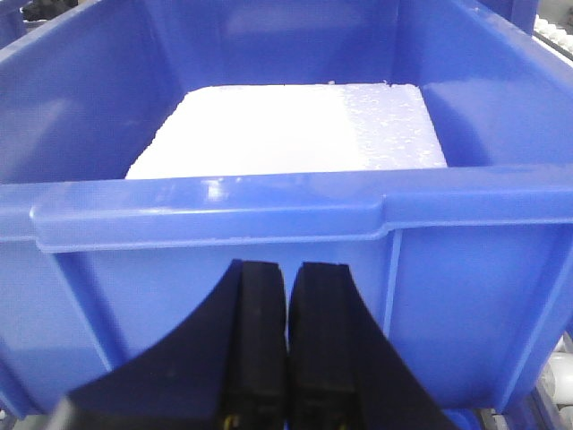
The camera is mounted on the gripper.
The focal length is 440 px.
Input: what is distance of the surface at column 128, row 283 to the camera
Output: approx. 18.8 cm
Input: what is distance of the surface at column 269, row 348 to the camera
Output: approx. 8.2 cm
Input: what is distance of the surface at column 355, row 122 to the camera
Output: approx. 39.2 cm
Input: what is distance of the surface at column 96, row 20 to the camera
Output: approx. 41.1 cm
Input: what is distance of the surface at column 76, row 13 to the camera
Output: approx. 38.4 cm
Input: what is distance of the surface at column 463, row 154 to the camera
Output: approx. 33.0 cm
